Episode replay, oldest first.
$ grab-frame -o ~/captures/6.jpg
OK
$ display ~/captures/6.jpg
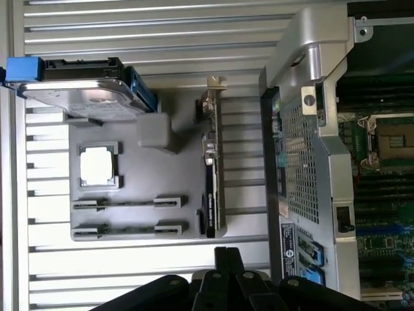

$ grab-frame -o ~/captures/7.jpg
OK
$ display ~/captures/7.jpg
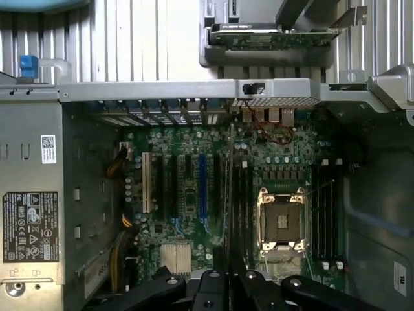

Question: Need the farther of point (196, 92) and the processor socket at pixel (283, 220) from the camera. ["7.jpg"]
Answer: the processor socket at pixel (283, 220)

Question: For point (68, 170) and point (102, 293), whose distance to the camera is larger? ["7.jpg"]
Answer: point (102, 293)

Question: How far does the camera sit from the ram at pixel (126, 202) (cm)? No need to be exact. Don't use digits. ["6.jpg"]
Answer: thirty-five centimetres

